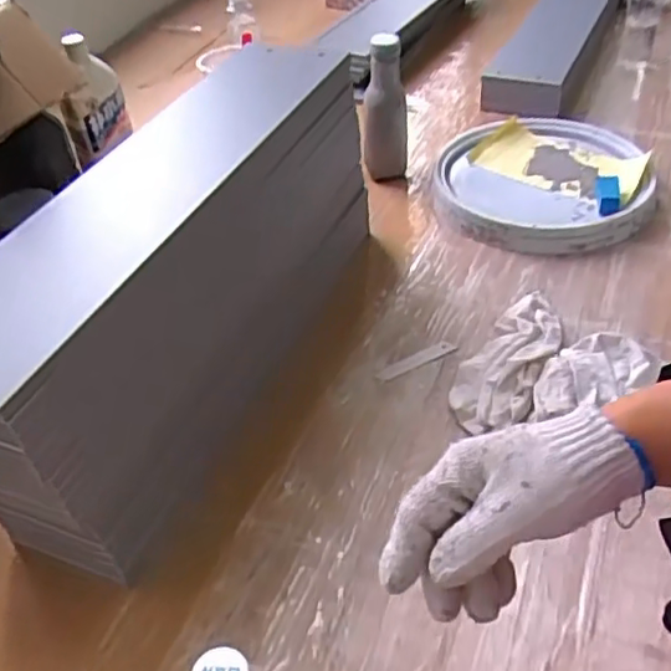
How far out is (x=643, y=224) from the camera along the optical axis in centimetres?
102.8

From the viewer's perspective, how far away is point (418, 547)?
416mm

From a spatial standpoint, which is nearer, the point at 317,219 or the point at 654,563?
the point at 654,563

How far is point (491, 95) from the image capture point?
128.9cm

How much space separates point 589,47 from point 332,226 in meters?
0.811

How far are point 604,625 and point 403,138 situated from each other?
0.875m

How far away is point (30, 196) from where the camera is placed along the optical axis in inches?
39.57

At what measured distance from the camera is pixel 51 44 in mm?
1031

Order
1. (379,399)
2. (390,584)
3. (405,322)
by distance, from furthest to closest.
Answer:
(405,322)
(379,399)
(390,584)

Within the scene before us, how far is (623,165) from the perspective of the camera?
1.094 m

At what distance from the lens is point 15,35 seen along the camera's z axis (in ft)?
3.330

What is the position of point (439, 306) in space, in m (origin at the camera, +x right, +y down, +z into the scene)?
(0.128, -0.036, 0.938)

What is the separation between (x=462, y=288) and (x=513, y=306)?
3.23 inches

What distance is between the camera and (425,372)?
84.7cm

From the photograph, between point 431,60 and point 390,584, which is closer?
point 390,584

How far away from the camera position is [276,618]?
63.0cm

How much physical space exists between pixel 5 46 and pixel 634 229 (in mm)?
876

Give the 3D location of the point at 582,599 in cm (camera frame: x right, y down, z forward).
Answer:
(20.2, 21.6, 62.1)

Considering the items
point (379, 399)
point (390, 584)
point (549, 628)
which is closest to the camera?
point (390, 584)

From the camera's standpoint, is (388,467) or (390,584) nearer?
(390,584)

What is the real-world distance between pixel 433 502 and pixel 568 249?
2.177 feet

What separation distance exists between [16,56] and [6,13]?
5.5 centimetres

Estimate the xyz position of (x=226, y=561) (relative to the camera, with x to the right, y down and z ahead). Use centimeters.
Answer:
(-9.4, 19.5, 65.6)
